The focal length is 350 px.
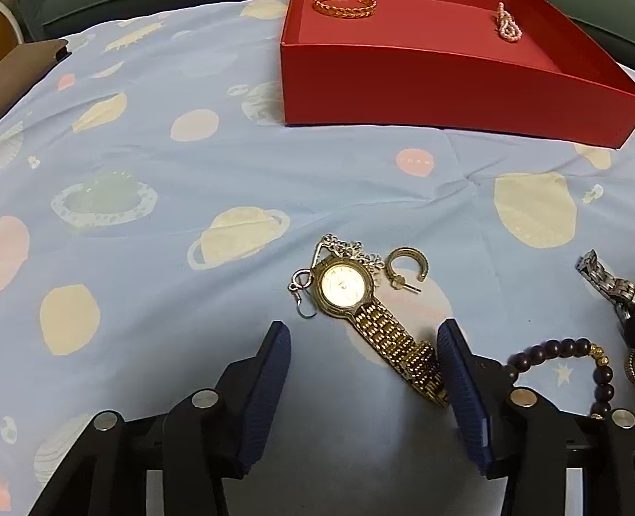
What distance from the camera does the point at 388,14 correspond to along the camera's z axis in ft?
0.877

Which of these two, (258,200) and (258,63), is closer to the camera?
(258,200)

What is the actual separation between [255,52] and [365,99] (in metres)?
0.119

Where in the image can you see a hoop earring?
(407, 264)

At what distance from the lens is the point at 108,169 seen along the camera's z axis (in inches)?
6.88

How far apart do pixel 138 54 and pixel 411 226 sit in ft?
0.890

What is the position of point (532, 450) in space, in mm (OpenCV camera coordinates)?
(42, 40, 55)

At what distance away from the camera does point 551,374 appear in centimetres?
11.5

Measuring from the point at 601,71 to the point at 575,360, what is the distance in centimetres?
22.9

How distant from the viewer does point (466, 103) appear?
16.6 centimetres

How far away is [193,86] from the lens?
210 millimetres

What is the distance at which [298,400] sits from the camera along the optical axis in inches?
4.60

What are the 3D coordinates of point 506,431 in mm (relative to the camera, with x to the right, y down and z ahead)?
(42, 40, 66)

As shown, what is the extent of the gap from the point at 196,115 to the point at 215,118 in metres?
0.014

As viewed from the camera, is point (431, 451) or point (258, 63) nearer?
point (431, 451)

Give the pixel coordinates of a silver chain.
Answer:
(349, 251)

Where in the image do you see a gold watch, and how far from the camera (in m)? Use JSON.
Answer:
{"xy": [343, 285], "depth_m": 0.134}

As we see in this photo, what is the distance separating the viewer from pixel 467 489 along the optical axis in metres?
0.097

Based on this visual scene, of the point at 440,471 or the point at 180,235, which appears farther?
the point at 180,235

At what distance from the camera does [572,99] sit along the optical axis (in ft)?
0.497
